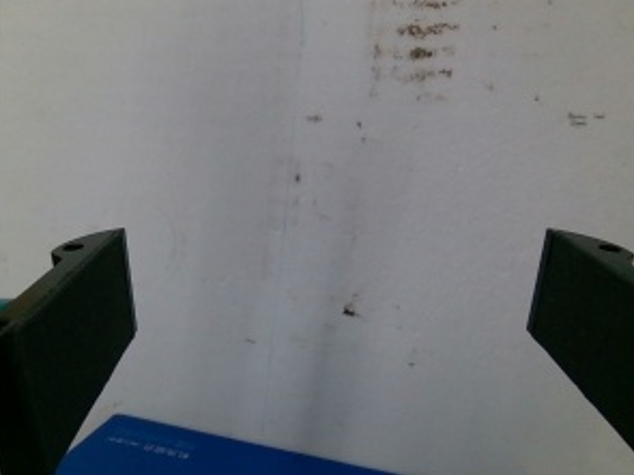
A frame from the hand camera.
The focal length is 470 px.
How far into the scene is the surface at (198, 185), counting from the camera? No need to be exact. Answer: ~25 cm
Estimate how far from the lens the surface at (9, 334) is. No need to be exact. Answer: ~6 cm
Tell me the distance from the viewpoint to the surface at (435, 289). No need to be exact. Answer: ~24 cm
